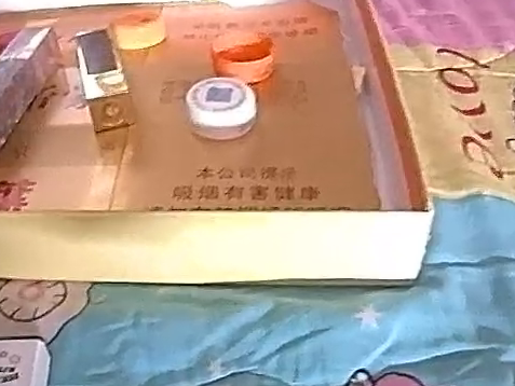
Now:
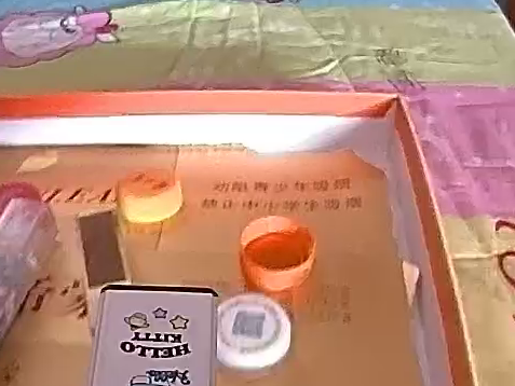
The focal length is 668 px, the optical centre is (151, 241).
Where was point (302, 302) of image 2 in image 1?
[266, 92]
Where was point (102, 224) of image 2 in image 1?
[98, 43]
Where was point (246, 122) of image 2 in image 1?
out of view
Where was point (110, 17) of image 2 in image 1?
out of view
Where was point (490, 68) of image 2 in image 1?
out of view
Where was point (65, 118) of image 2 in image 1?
out of view
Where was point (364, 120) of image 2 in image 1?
out of view
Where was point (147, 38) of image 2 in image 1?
out of view
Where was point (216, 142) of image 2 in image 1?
out of view
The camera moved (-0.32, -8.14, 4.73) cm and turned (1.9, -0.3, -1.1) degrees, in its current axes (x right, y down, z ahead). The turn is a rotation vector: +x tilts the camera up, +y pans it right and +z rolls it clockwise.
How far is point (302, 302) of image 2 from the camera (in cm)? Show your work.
Match in image 1: (266, 92)
Lens distortion: small
Corrected for the turn = (266, 92) rotated by (-1.9, 0.3, 1.1) degrees = (271, 117)
Parallax in y = 117 - 302 = -185 px
Pixels from centre = 117 - 241 = -124 px
Depth = (focal length * move down - pixels from centre * move ahead) / parallax = (668 * (-8.14) - (-124) * 4.73) / (-185) = (-5437.52 - (-586.52)) / (-185) = -4851 / (-185) = 26.2 cm
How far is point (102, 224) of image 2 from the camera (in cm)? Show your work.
Match in image 1: (98, 43)
Lens distortion: too large to triangulate
Depth ~ 26.7 cm
